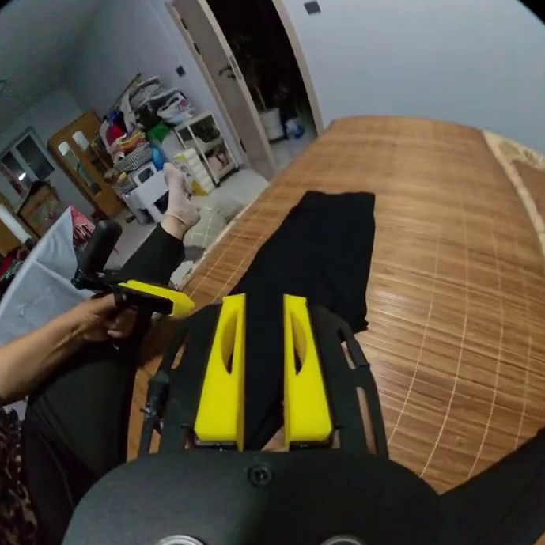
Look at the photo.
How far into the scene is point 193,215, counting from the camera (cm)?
About 90.2 cm.

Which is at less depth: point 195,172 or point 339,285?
Point 339,285.

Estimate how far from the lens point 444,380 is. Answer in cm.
About 25.4 cm.

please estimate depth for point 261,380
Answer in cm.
About 33.1 cm.

